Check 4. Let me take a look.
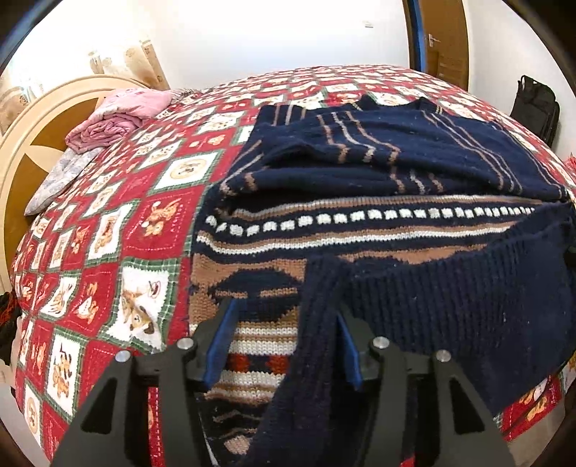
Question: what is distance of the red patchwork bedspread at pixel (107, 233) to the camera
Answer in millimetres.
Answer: 213 mm

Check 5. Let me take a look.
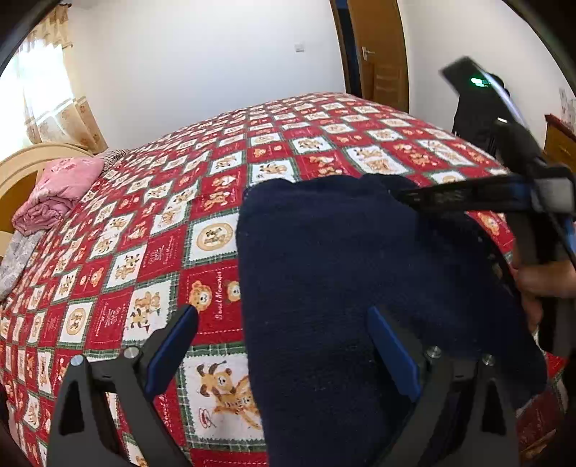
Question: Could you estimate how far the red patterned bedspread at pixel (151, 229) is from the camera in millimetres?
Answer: 337 mm

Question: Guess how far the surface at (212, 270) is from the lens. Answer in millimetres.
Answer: 235 mm

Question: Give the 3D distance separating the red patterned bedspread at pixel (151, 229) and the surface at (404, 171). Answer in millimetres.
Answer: 442 mm

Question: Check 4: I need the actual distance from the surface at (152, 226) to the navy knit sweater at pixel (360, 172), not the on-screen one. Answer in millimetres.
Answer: 197 mm

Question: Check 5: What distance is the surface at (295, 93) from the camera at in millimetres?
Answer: 1793 mm

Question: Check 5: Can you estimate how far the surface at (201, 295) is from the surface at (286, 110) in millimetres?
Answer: 865 mm

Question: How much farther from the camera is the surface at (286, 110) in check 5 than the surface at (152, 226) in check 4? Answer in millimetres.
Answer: 609 mm

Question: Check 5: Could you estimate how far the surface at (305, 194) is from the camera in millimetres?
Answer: 207 mm

